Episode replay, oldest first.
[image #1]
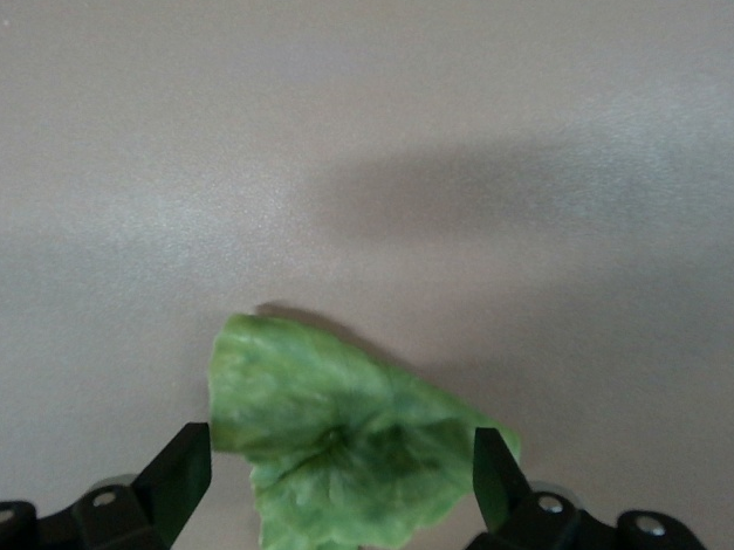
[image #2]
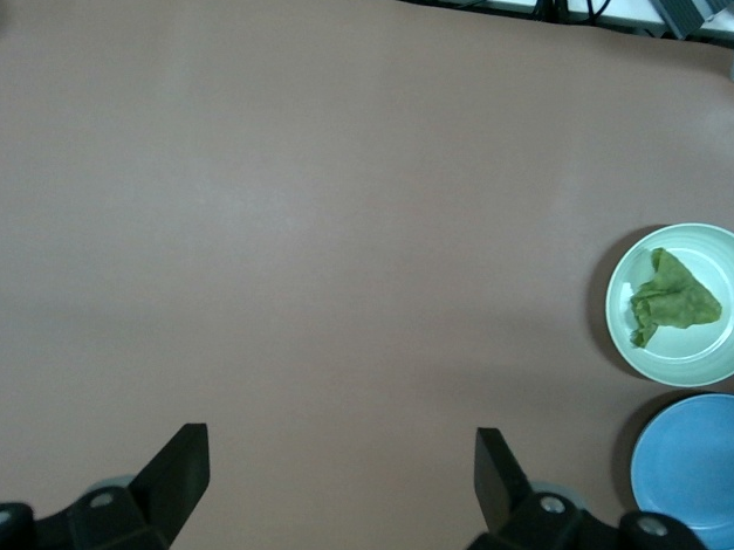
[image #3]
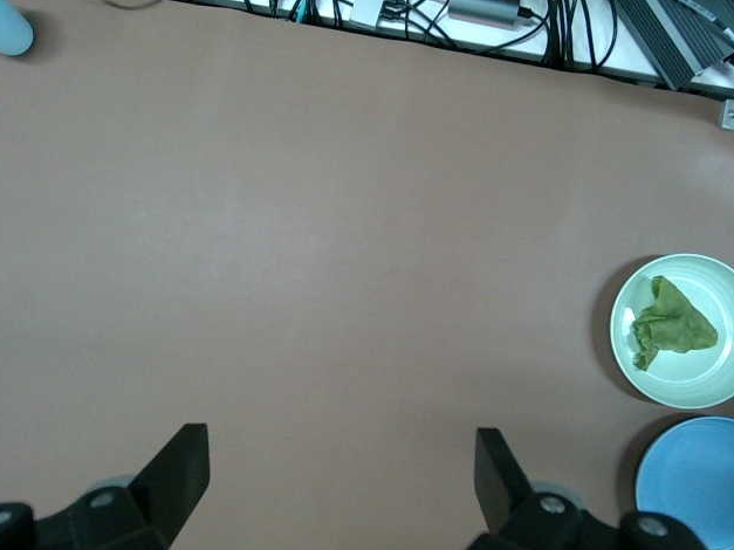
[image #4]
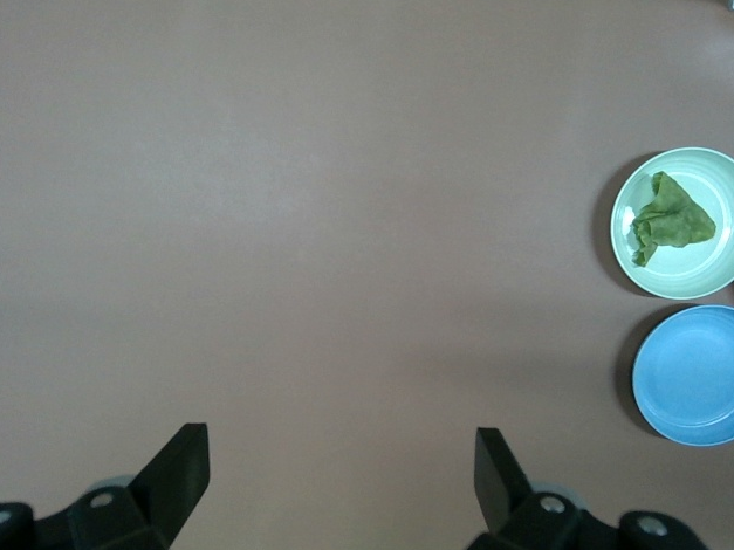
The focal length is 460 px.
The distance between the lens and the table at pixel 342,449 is 64.8 centimeters.
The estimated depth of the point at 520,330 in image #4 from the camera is 62.9 centimeters.
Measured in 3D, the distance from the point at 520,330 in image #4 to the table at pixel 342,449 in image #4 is 30.4 centimeters.
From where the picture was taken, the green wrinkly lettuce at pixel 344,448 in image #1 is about 16.1 centimeters away.
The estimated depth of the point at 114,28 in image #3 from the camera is 63.8 centimeters.
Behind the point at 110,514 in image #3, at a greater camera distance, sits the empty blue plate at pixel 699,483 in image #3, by 47.8 centimeters.
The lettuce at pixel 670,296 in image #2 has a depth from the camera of 54.3 centimeters.
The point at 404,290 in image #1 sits 16.9 centimeters from the camera.
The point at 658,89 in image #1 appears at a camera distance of 15.7 centimeters.
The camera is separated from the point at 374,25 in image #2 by 57.3 centimeters.
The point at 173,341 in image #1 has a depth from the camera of 17.4 centimeters.
